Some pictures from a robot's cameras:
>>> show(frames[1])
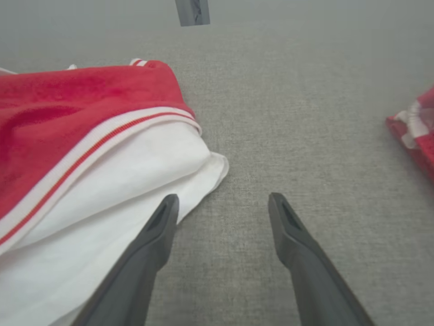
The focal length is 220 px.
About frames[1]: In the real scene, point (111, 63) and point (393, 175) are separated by 25 cm, point to point.
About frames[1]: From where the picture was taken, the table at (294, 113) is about 16 cm away.
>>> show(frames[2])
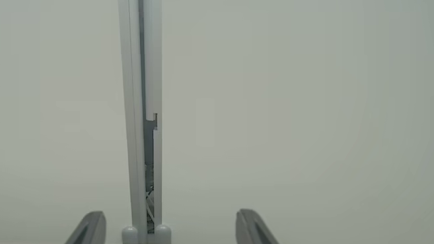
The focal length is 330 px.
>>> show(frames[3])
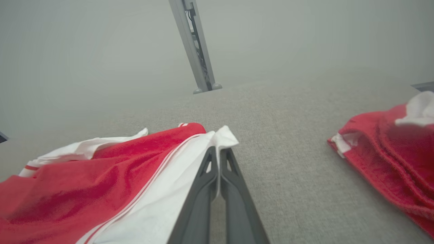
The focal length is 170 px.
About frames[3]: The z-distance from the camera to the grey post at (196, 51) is 57 cm.
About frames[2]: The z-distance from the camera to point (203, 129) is 69 cm.
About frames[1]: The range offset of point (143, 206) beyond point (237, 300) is 2 cm.
